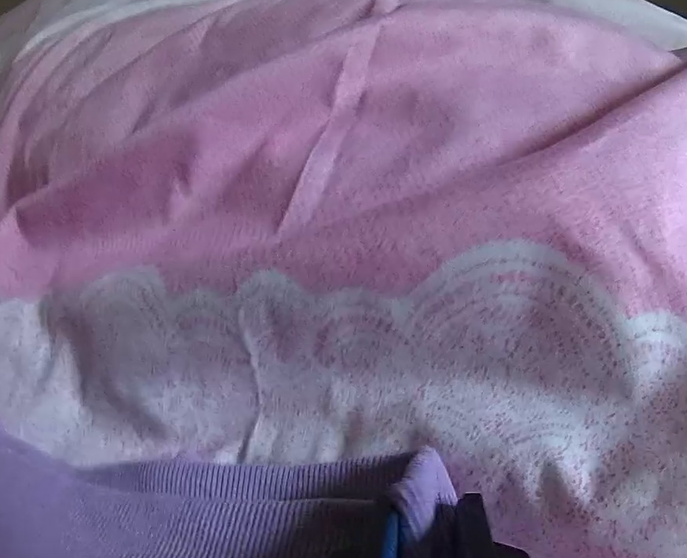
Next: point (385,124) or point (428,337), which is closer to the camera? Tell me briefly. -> Point (428,337), by the look of it.
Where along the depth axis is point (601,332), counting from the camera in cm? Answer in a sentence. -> It's roughly 12.5 cm from the lens.
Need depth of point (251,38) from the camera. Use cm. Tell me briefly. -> Somewhere near 23.9 cm.
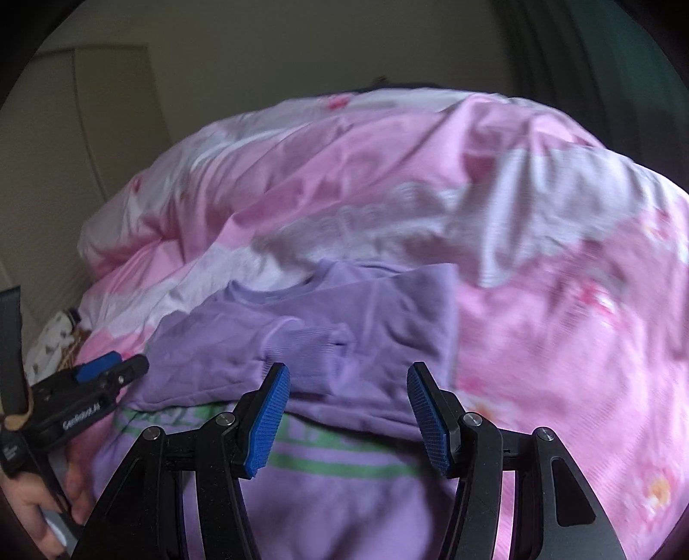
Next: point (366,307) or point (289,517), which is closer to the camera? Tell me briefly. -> Point (289,517), by the look of it.
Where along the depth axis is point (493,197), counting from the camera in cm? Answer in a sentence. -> It's roughly 23.7 cm from the lens.
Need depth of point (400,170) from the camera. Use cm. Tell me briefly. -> Somewhere near 28.2 cm.
